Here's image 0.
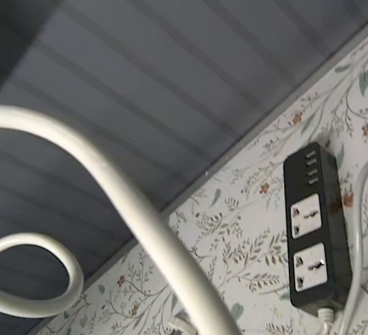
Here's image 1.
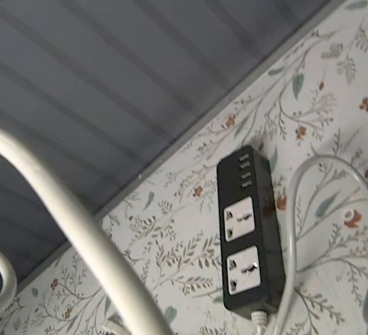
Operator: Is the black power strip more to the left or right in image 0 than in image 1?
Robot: Right
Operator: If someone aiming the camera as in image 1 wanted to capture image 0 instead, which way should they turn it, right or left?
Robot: Left
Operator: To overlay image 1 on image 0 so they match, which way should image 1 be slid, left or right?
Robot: Right
